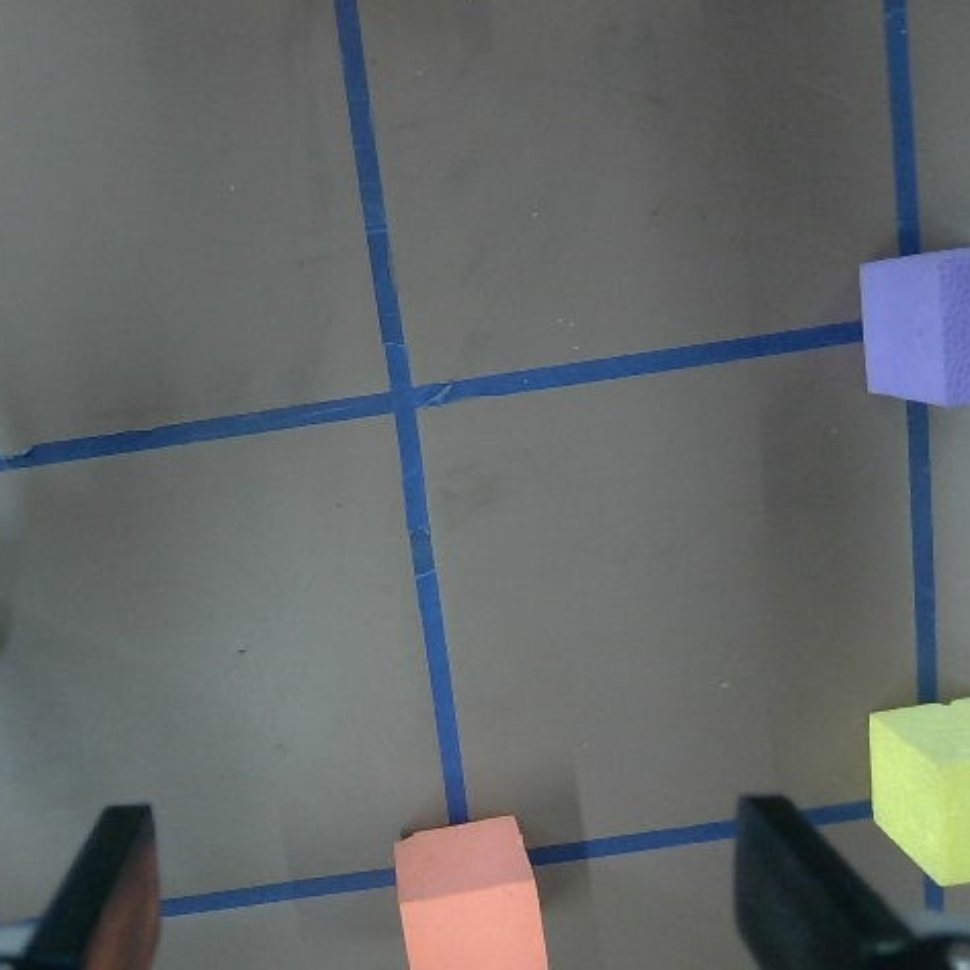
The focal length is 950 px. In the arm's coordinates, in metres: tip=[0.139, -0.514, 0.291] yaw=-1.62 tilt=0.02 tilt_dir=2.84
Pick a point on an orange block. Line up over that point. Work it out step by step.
Orange block: pixel (468, 893)
Where the gripper would land: (399, 532)
Gap right in the image: about 0.027 m
Gap up in the image: about -0.153 m
Image right, in the arm's axes = (cos(yaw), sin(yaw)) = (cos(-1.62), sin(-1.62)) = (-0.049, -0.999)
Image up, in the arm's axes = (-sin(yaw), cos(yaw)) = (0.999, -0.049)
Move = gap right * image right + gap up * image up = 0.027 * (-0.049, -0.999) + (-0.153) * (0.999, -0.049) = (-0.154, -0.019) m
Target = tip + move = (0.139, -0.514) + (-0.154, -0.019) = (-0.015, -0.533) m
Distance to move = sqrt((-0.154)^2 + (-0.019)^2) = 0.155 m
Already lined up (within 0.02 m)? 0.155 >= 0.02, so no
